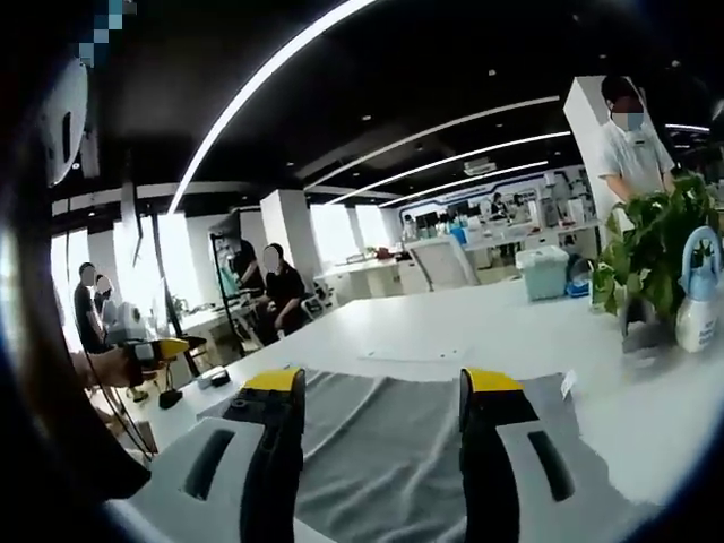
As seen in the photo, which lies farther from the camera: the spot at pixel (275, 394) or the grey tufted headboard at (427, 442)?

I can't spot any grey tufted headboard.

Which one's further back, the spot at pixel (260, 143) or the towel at (385, 453)?

Farther: the spot at pixel (260, 143)

